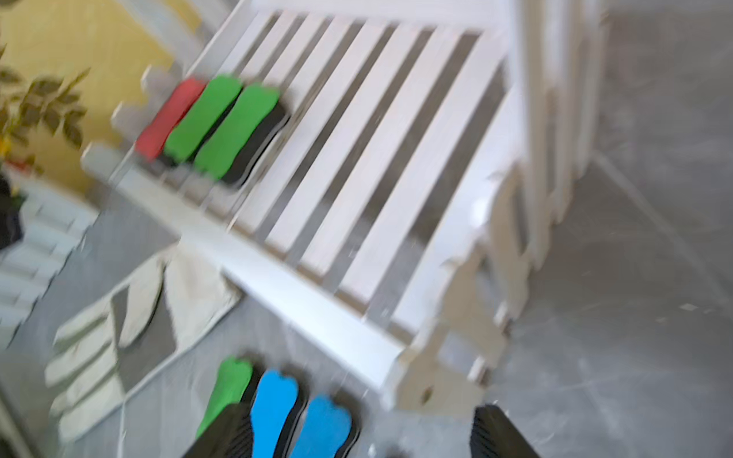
Operator: Guess how far pixel x=474, y=76 is from the lens.
a: 0.22 m
b: 0.34 m
c: 0.10 m
d: 0.15 m
Robot: a
Operator: Looking at this photo, would you say pixel x=685, y=433 is nearer to the camera than pixel x=682, y=161?
a: No
b: Yes
Robot: b
Operator: Distance from camera to pixel x=122, y=264 minus distance to pixel x=267, y=157: what is it?
a: 0.12 m
b: 0.23 m
Robot: b
Operator: How far into the scene is pixel x=275, y=376, counting from the camera?
a: 0.08 m
b: 0.33 m
c: 0.16 m
d: 0.04 m
Robot: b
